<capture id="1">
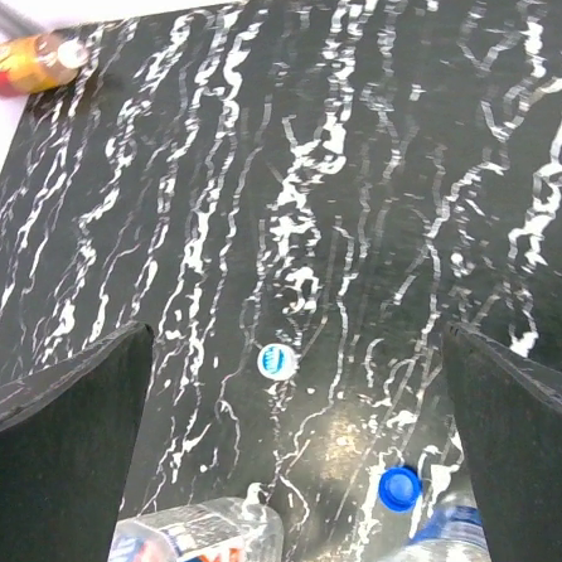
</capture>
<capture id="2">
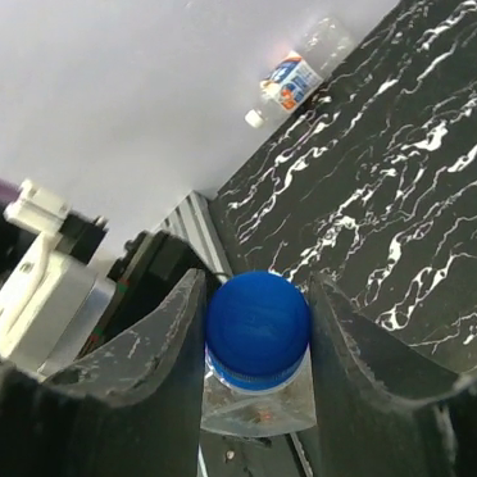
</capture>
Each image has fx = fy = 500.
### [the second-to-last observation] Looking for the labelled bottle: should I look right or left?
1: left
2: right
2

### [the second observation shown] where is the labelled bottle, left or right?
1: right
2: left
1

